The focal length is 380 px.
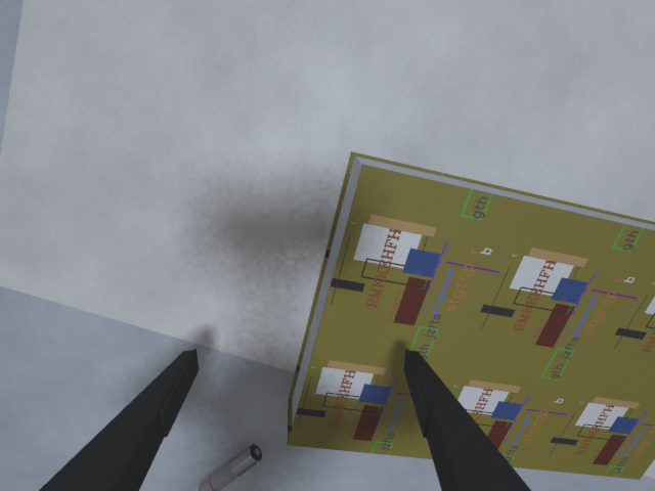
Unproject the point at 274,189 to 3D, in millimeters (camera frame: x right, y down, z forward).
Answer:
(-24, -25, 172)

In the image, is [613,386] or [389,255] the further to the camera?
[613,386]

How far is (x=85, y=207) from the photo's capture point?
0.168 metres

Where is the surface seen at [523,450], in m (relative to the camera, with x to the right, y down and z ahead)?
(0.105, 0.110, 0.206)

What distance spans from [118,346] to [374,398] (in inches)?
5.18

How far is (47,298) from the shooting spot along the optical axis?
0.182 meters

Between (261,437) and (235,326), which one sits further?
(261,437)

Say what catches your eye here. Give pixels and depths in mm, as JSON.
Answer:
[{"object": "battery", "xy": [232, 470], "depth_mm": 224}, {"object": "book", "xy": [482, 320], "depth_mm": 171}]

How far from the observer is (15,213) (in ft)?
0.545

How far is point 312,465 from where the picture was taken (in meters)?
0.241

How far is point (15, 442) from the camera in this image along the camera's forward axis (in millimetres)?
214

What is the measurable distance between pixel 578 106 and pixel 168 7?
17.4 cm

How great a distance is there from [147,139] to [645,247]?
0.215 metres

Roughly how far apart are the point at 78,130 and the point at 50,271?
0.224ft

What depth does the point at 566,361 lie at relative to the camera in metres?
0.184

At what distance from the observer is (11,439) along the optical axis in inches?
8.39

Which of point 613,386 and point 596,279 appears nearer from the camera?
point 596,279

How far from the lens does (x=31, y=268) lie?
0.176 m
